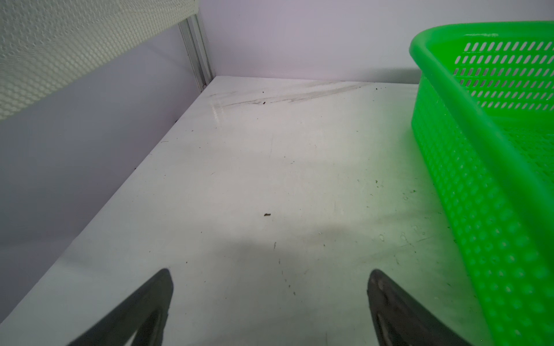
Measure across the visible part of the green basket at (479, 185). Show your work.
True span ~ 27.0 cm
Edges: (481, 23), (481, 305)
Span in the image = 305 - 23 = 282 px
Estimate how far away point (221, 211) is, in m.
0.21
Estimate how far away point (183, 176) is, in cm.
24.8
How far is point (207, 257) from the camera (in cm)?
17.9
